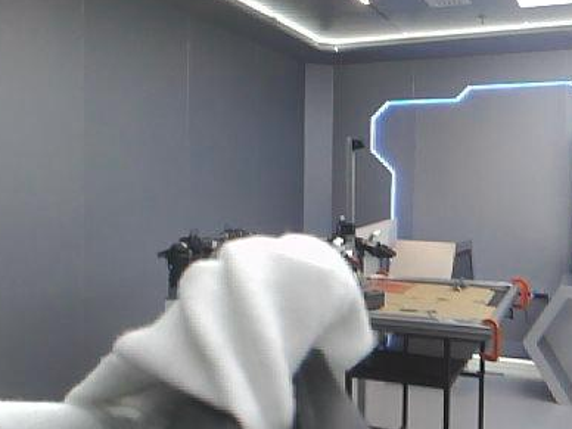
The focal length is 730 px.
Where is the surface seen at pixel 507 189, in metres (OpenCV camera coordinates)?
(1.459, -0.166, 4.871)

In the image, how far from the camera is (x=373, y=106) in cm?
528.5

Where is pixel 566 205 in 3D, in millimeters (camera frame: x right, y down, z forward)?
(1770, -57, 4695)

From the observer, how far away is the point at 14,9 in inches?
107.58

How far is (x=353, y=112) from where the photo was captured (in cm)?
535.2

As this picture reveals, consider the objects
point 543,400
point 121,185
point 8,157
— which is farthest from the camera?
point 543,400

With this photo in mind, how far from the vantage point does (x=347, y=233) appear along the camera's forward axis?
3.459 meters

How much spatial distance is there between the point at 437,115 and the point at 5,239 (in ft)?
10.701

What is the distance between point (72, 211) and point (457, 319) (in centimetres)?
164.1

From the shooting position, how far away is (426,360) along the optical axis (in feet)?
8.911

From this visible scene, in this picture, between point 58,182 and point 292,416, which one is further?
point 58,182

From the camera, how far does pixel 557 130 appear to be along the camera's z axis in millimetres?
4749

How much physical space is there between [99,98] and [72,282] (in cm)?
81.5

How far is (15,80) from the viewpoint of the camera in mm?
2742

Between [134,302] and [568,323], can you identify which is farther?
[568,323]

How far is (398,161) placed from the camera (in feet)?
17.007

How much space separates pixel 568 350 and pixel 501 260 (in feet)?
2.341

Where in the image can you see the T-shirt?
[248,314]
